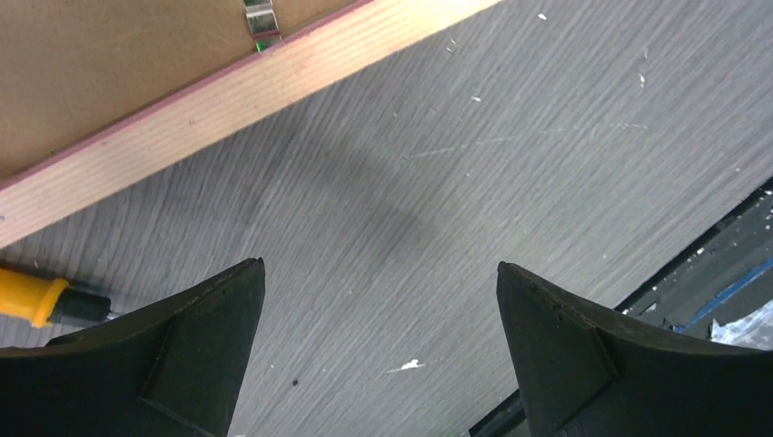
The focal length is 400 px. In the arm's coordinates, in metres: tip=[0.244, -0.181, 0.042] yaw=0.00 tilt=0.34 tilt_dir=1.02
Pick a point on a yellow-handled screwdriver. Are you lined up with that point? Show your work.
Yellow-handled screwdriver: at (41, 300)
Spot straight below the gripper: (367, 224)
Gap right in the picture ≈ -0.127 m
Gap up in the picture ≈ -0.009 m
Picture right, in the arm's axes = (cos(yaw), sin(yaw)) = (cos(0.00), sin(0.00)) = (1.000, 0.000)
Picture up, in the arm's axes = (-sin(yaw), cos(yaw)) = (0.000, 1.000)
Move = gap right × picture right + gap up × picture up = -0.127 × (1.000, 0.000) + (-0.009) × (0.000, 1.000) = (-0.127, -0.009) m
Goal = tip + move = (0.244, -0.181) + (-0.127, -0.009) = (0.117, -0.190) m
Distance to move = √((-0.127)² + (-0.009)²) = 0.127 m
Lined up (within 0.02 m)? 0.127 ≥ 0.02, so no
